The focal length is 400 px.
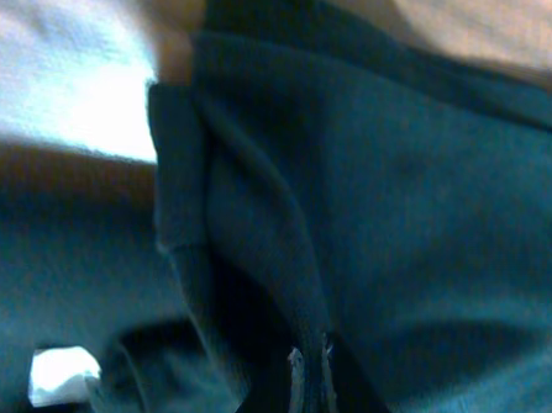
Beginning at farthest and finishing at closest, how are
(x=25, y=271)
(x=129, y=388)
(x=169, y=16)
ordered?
(x=129, y=388), (x=25, y=271), (x=169, y=16)

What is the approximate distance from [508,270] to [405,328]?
0.168ft

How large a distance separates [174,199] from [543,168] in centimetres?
14.1

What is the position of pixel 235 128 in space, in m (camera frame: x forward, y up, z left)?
(0.123, 0.023, 0.012)

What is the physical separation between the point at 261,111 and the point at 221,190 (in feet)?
0.090

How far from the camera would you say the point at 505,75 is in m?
0.132

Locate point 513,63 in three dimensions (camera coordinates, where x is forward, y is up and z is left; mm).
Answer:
(130, 49, -81)

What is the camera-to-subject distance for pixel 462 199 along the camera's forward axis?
0.501 feet

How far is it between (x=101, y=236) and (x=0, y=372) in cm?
7.6

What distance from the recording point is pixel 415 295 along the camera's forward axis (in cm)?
16.2

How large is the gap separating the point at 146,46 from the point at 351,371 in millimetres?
99

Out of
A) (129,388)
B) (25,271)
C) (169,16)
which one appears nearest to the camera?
(169,16)

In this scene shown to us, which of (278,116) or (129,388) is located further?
(129,388)

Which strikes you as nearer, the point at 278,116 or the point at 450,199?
the point at 278,116

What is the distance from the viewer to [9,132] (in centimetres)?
12.2

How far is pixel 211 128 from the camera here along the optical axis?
125mm

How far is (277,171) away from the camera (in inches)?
5.04

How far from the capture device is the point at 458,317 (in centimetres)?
16.7

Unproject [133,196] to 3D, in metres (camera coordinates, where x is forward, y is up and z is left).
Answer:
(0.139, 0.003, 0.047)

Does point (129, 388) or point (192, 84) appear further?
point (129, 388)

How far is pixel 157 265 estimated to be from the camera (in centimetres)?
14.3

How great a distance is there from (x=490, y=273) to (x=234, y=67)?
0.435ft

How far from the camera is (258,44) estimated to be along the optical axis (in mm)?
117
